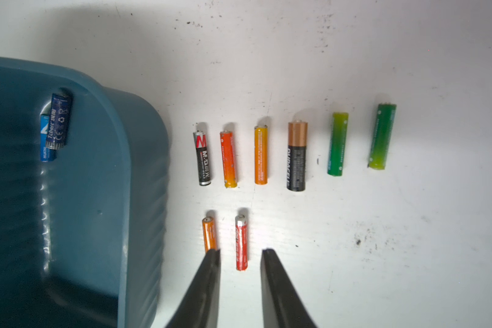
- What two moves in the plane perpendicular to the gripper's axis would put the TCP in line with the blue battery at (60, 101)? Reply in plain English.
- Move 15.6 centimetres to the left and 3.8 centimetres up.
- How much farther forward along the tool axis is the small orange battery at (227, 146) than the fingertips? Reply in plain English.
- 8.2 centimetres or so.
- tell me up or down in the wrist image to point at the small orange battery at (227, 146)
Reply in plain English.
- Up, toward the small orange battery at (227, 146).
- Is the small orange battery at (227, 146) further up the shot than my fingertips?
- Yes.
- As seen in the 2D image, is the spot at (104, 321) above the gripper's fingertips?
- No.
